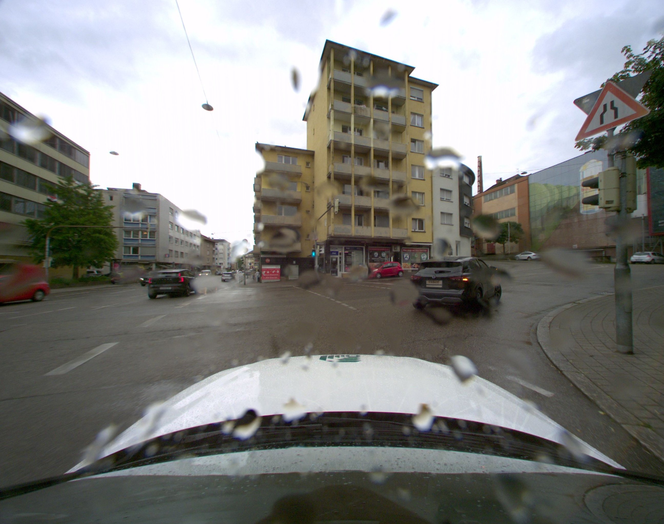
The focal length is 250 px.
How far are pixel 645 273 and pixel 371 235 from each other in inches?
699

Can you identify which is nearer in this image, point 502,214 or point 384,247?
point 384,247

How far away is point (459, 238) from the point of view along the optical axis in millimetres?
30667

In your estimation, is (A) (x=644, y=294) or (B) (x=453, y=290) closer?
(B) (x=453, y=290)

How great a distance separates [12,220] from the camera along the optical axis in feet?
84.1

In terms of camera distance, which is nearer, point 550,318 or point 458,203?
point 550,318

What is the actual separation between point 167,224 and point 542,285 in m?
57.6

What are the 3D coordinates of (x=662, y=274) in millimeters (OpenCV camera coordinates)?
(17880, 743, 13649)

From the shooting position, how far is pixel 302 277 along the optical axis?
2955 cm

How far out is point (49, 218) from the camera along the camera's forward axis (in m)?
31.0

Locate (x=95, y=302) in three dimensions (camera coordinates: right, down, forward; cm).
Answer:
(-1184, 206, 1220)

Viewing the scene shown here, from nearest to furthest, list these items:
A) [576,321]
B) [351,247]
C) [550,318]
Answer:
1. [576,321]
2. [550,318]
3. [351,247]

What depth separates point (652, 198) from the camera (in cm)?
2836

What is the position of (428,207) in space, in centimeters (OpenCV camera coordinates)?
(1033, -595, 2800)

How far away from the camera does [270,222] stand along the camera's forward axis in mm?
27409

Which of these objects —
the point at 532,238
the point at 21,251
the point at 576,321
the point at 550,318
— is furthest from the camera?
the point at 532,238

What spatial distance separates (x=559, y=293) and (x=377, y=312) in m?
7.80

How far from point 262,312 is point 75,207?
3654 cm

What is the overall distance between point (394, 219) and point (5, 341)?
2575 centimetres

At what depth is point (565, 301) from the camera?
8.17 m

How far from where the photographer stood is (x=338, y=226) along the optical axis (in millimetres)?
23255

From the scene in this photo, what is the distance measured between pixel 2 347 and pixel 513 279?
778 inches

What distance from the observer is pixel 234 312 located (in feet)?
25.7
